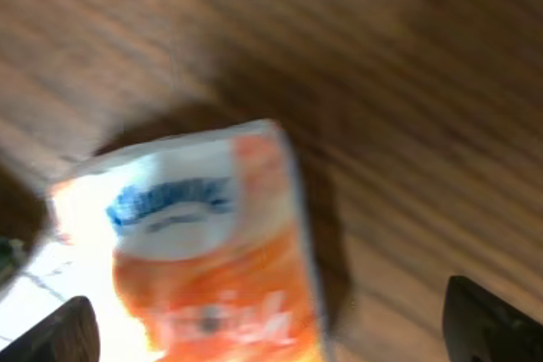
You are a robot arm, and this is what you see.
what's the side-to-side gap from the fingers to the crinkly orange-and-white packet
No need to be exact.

17 millimetres left

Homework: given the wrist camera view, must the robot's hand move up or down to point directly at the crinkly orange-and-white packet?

up

